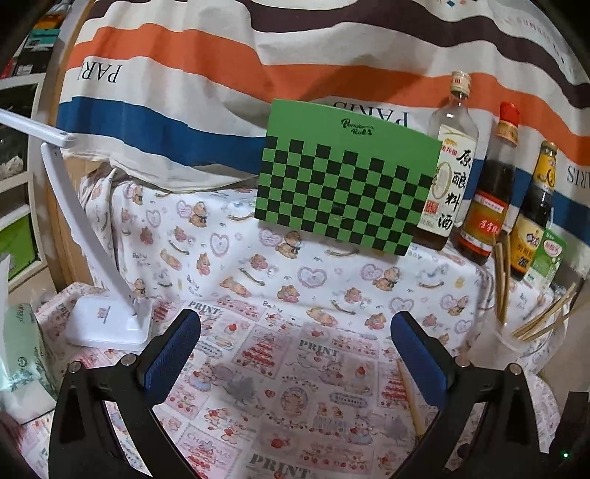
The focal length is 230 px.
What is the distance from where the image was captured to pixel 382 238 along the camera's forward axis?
0.227 meters

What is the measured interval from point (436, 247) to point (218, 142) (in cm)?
32.8

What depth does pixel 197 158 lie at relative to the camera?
28.6cm

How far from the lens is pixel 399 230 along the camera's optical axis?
0.218 meters

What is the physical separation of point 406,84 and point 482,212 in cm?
22.5

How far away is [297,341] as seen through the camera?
0.915 ft

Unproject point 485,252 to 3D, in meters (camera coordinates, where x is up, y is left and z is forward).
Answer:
(-0.010, -0.285, 0.247)

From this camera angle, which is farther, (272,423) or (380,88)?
(380,88)

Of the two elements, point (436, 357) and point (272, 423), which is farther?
point (272, 423)

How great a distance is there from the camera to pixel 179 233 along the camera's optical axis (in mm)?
305

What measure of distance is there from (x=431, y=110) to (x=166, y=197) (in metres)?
0.425

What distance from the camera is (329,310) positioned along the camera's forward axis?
11.98 inches

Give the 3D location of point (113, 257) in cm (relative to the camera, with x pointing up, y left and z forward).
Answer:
(-2.4, 36.0, 34.7)

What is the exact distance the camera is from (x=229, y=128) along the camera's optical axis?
0.265 metres

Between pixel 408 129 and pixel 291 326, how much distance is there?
11.00 inches

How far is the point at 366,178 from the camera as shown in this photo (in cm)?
20.4

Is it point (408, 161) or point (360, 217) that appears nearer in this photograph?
point (408, 161)

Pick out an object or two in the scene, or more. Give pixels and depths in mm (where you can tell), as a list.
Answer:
- green checkered box [346,188]: 212 mm
- striped cloth [221,74]: 219 mm
- white lamp [107,324]: 197 mm
- little green drink carton [547,258]
